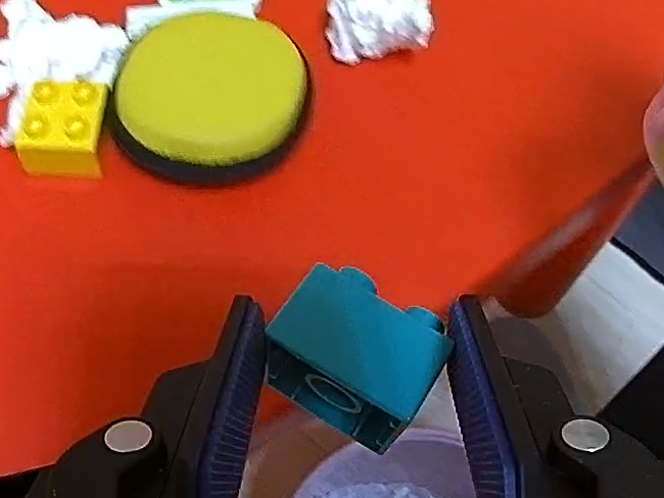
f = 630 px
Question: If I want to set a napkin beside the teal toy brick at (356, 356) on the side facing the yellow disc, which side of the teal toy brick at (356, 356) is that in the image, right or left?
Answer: left

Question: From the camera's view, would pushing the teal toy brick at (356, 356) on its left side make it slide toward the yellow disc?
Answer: no

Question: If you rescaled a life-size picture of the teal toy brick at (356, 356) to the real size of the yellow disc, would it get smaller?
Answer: no

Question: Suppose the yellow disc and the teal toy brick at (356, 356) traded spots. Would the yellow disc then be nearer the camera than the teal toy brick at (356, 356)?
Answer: yes

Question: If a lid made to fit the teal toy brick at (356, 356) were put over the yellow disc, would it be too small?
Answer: yes

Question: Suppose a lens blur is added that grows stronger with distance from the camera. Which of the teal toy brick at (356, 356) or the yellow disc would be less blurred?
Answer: the teal toy brick

